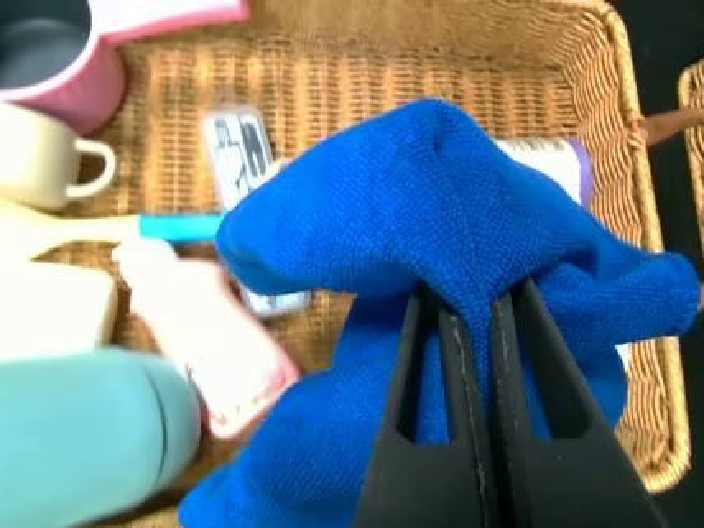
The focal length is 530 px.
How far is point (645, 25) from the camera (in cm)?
42.9
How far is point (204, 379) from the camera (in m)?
0.26
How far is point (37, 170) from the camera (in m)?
0.26
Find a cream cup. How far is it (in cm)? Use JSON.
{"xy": [7, 157], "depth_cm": 24.7}
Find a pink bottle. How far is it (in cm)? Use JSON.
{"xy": [213, 336], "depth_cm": 26.5}
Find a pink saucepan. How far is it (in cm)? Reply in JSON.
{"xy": [22, 48], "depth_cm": 28.4}
